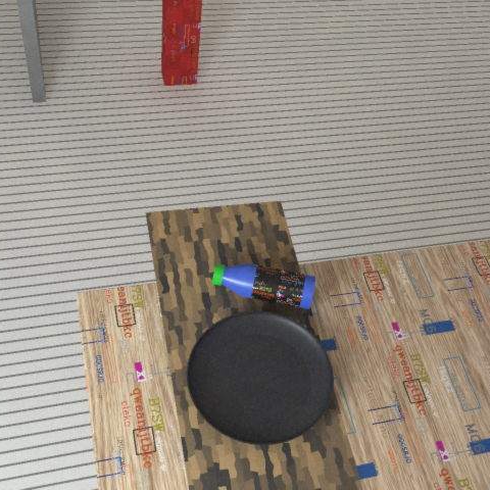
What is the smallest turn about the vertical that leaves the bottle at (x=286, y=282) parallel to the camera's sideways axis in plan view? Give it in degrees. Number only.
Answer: 10
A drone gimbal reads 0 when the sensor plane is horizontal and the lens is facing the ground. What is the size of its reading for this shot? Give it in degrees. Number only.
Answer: 37
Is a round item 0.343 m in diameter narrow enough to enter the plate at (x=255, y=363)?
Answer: No
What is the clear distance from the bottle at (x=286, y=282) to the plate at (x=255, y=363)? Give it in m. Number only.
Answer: 0.019
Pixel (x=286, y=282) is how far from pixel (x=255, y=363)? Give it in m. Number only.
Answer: 0.124
